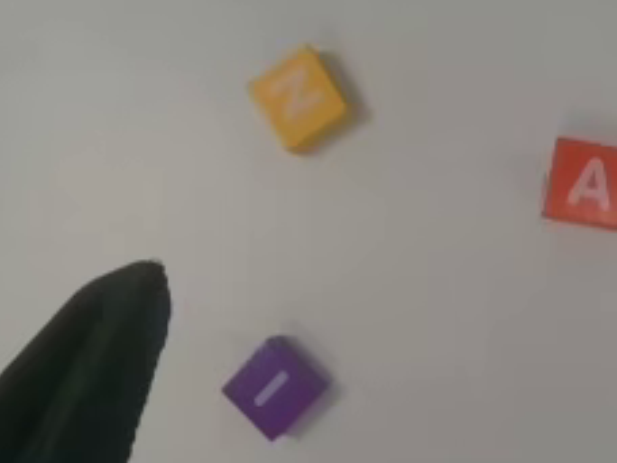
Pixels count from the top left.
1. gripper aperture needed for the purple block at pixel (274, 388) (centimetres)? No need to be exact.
approximately 3 centimetres
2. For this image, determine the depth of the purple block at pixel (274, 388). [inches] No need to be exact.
approximately 14 inches
